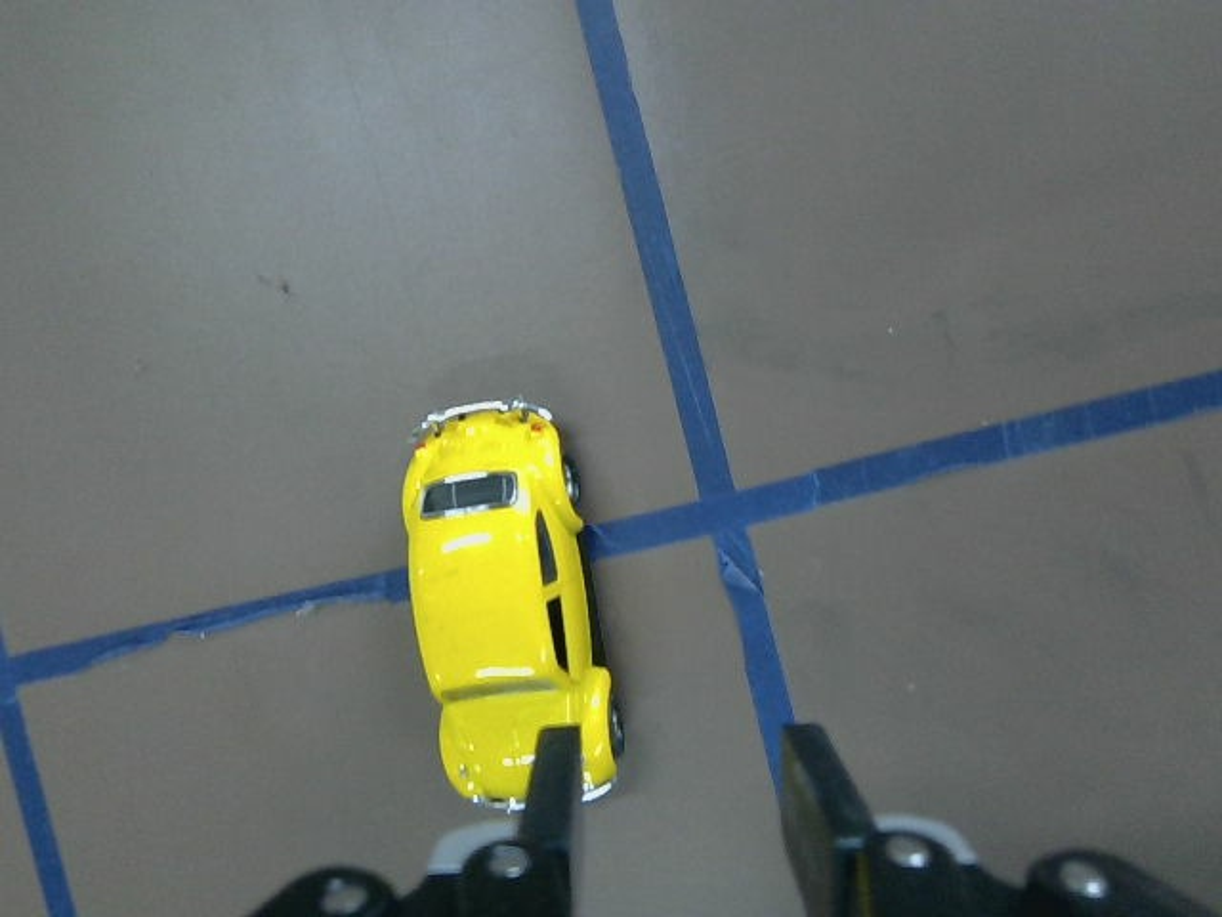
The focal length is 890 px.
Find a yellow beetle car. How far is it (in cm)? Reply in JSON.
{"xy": [499, 572], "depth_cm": 22.8}
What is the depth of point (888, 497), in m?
0.24
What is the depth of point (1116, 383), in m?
0.23
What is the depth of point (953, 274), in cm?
23.6
